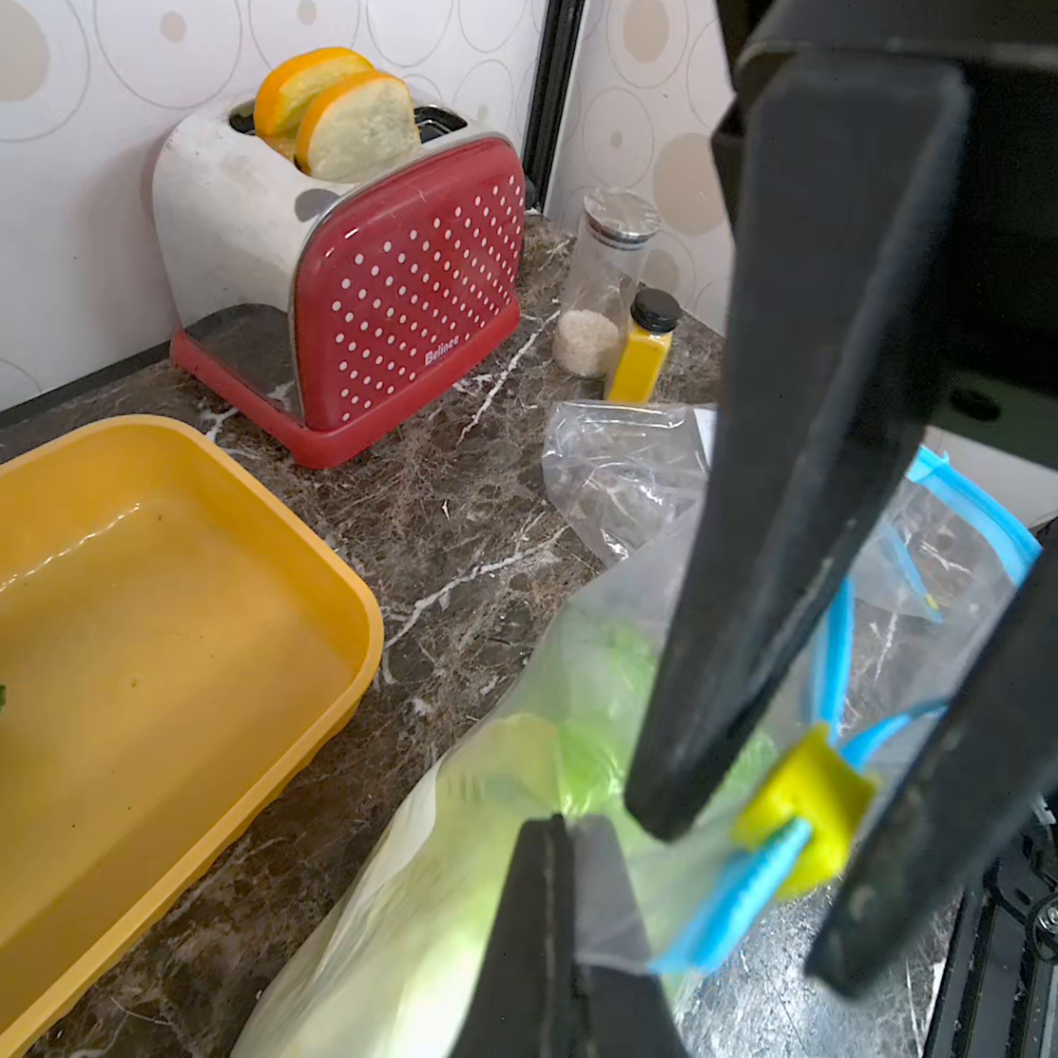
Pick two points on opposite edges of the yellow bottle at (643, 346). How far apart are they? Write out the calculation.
Physical size ≈ 10.2 cm
Edges: (625, 402), (662, 291)
Size in the image = √((662 - 625)² + (402 - 291)²) = 117 px
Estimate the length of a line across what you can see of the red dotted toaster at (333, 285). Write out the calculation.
Physical size ≈ 27.4 cm
Edges: (170, 284), (514, 288)
Size in the image = √((514 - 170)² + (288 - 284)²) = 344 px
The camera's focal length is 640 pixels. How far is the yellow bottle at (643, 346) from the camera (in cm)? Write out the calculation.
Depth = focal length · physical size / size in the image = 640 · 10.2 / 117 = 55.8 cm
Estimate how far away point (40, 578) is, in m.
0.41
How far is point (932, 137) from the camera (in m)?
0.06
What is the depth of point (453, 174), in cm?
45.9
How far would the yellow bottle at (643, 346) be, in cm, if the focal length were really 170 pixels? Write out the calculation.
Depth = focal length · physical size / size in the image = 170 · 10.2 / 117 = 14.8 cm
